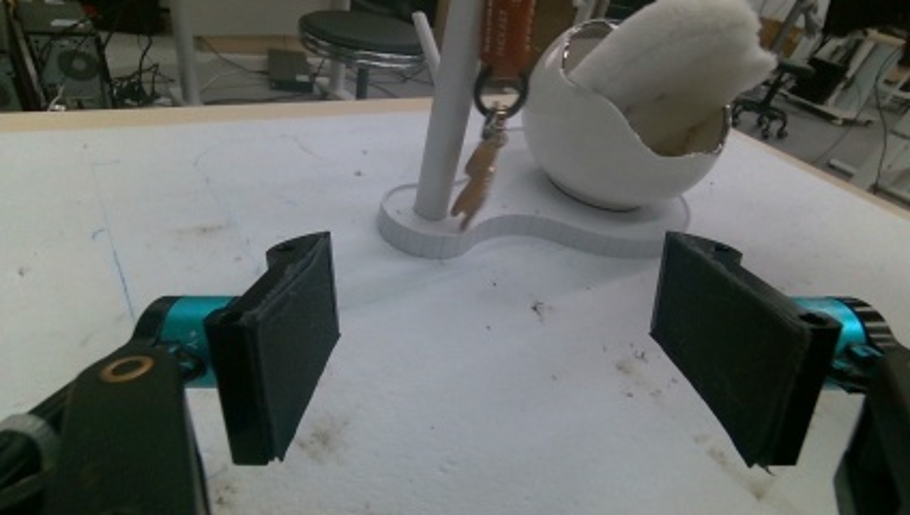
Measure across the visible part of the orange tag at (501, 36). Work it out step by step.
Actual size ≈ 2.0 cm
Edges: (483, 34), (529, 40)
Size in pixels = √((529 - 483)² + (40 - 34)²) = 46 px
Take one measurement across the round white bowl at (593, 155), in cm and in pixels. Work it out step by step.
Actual size ≈ 12.2 cm
Edges: (534, 71), (694, 183)
Size in pixels = √((694 - 534)² + (183 - 71)²) = 195 px
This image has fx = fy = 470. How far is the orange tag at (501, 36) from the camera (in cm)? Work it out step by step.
Depth = focal length · actual size / size in pixels = 470 · 2.0 / 46 = 20.4 cm
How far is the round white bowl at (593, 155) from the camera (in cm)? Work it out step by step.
Depth = focal length · actual size / size in pixels = 470 · 12.2 / 195 = 29.4 cm
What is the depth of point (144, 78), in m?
1.73
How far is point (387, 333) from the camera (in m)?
0.21
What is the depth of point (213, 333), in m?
0.07
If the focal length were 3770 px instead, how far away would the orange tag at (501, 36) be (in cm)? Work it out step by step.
Depth = focal length · actual size / size in pixels = 3770 · 2.0 / 46 = 163.9 cm
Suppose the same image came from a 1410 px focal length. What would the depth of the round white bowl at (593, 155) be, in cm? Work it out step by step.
Depth = focal length · actual size / size in pixels = 1410 · 12.2 / 195 = 88.2 cm
